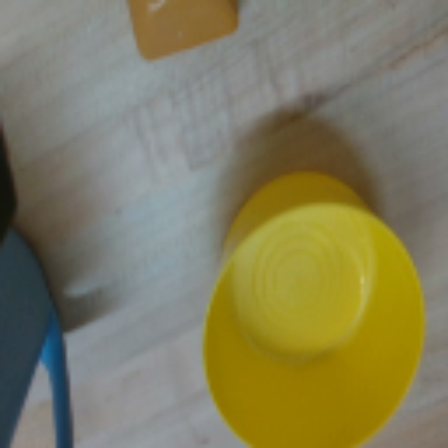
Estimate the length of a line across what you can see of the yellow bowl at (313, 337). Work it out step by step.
Real size ≈ 10.9 cm
Opposite edges: (211, 309), (421, 309)
Size in the image = 421 − 211 = 210 px
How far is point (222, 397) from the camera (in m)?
0.232
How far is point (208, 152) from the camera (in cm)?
23.0
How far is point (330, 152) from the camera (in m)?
0.228
